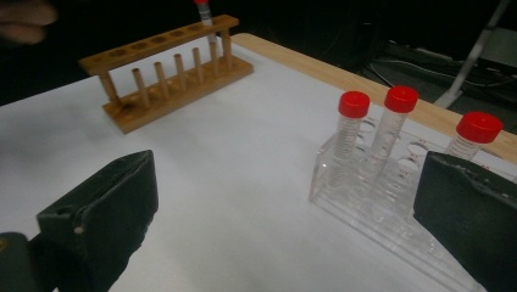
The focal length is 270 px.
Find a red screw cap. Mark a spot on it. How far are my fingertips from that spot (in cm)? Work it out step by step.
Where the fingertips would meet: pixel (279, 161), depth ≈ 11.2 cm
Red screw cap: pixel (401, 100), depth ≈ 18.6 cm
Ahead = object depth - fingertip depth = 18.6 - 11.2 = 7.4 cm
Right of the fingertips ≈ 9.3 cm
Down from the fingertips ≈ -3.8 cm
Total distance = √(ahead² + right² + down²) = √(7.4² + 9.3² + (-3.8)²) = 12.5 cm
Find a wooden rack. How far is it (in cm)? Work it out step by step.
Location: (133, 110)
Edges: (107, 94), (232, 55)
Size in pixels = √((232 - 107)² + (94 - 55)²) = 131 px
True size ≈ 19.5 cm
Distance from the camera = focal length · true size / size in pixels = 270 · 19.5 / 131 = 40.2 cm
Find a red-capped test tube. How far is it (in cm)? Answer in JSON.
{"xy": [479, 127], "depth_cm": 16.3}
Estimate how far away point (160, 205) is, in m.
0.27
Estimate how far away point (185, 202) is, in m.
0.28
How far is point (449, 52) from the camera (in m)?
1.79
